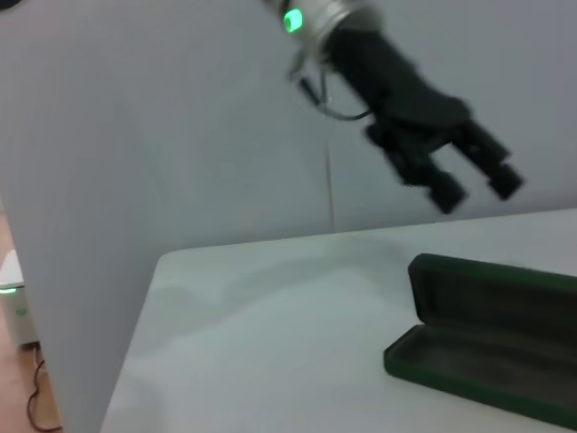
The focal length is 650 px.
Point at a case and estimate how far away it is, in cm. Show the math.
Position in the image: (522, 341)
Edges: (494, 405), (532, 271)
Span in pixels = sqrt((532 - 494)**2 + (405 - 271)**2) = 139 px
Actual span ~ 10.9 cm
Depth = focal length * actual span / span in pixels = 650 * 10.9 / 139 = 51.0 cm
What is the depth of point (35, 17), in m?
0.702
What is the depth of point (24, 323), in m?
2.108
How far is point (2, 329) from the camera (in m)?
2.293
